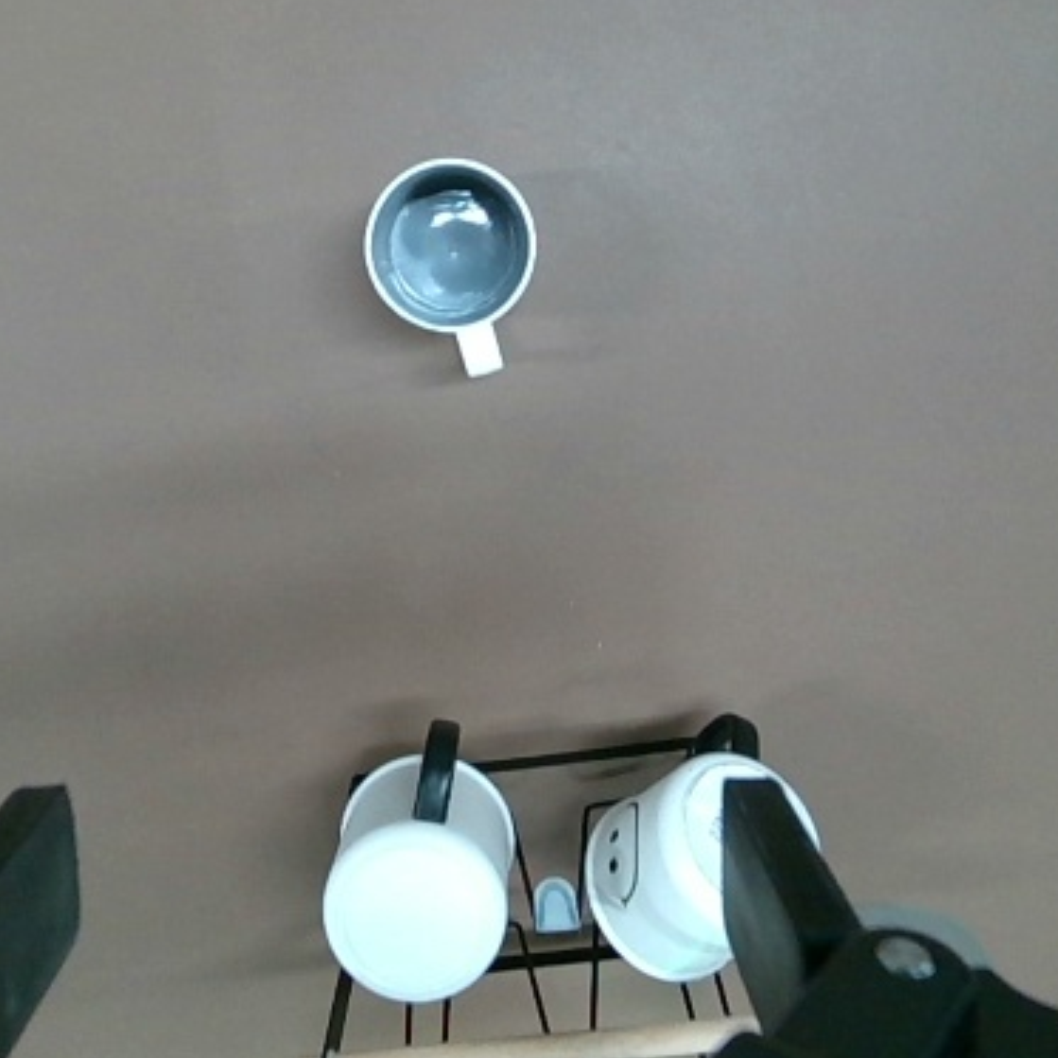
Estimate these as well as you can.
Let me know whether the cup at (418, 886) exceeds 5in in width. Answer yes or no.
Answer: no
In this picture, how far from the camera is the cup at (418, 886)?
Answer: The cup at (418, 886) sits about 49.4cm away.
